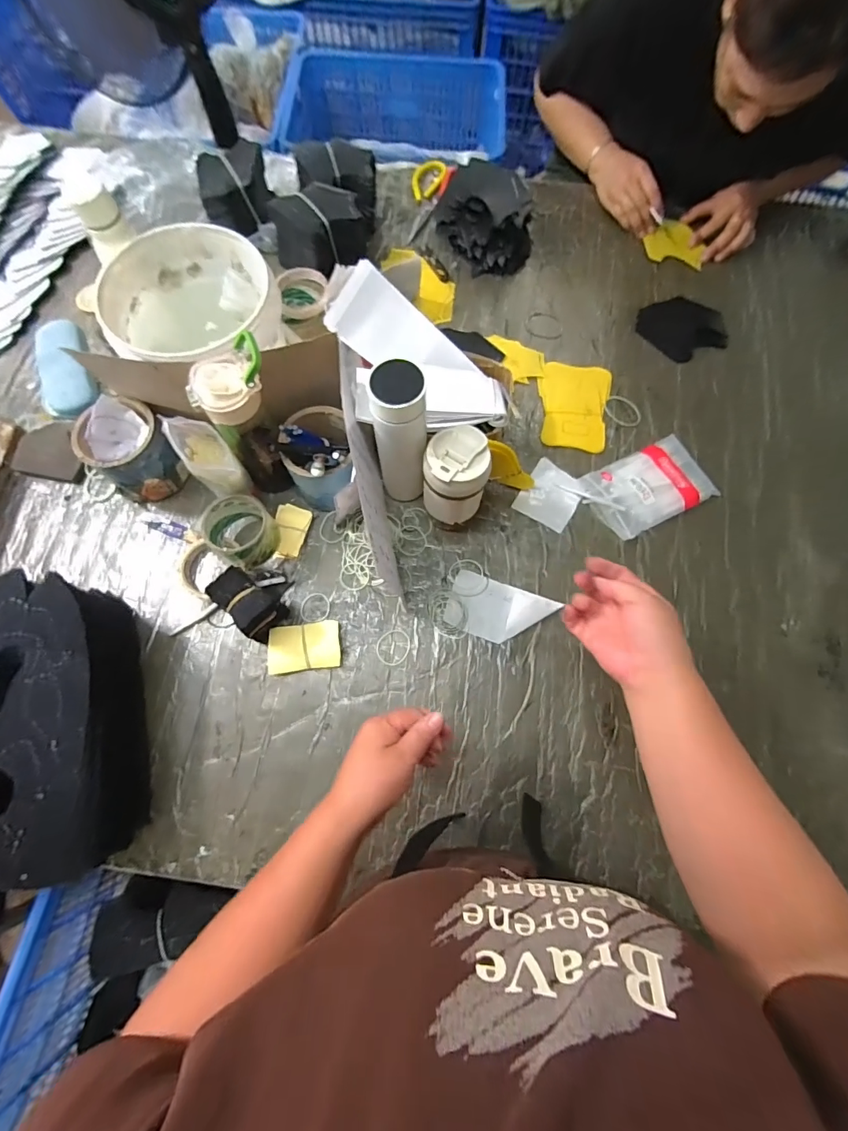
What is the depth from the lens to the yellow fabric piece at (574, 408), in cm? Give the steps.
Opposite edges: (574, 365), (574, 449)
Actual span across the view ≈ 13.7 cm
Span in the image = 449 - 365 = 84 px
Focal length ≈ 440 px
Depth = focal length · actual span / span in the image = 440 · 13.7 / 84 = 71.8 cm
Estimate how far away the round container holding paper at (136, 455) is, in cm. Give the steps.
Opposite edges: (88, 408), (177, 494)
Actual span across the view ≈ 17.7 cm
Span in the image = √((177 - 88)² + (494 - 408)²) = 124 px
Depth = focal length · actual span / span in the image = 440 · 17.7 / 124 = 62.8 cm
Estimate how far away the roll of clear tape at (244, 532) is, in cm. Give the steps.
Opposite edges: (199, 532), (278, 532)
Actual span across the view ≈ 11.1 cm
Span in the image = 278 - 199 = 79 px
Depth = focal length · actual span / span in the image = 440 · 11.1 / 79 = 61.8 cm
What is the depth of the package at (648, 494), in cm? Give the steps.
Opposite edges: (594, 514), (695, 462)
Actual span across the view ≈ 17.2 cm
Span in the image = √((695 - 594)² + (514 - 462)²) = 114 px
Depth = focal length · actual span / span in the image = 440 · 17.2 / 114 = 66.4 cm
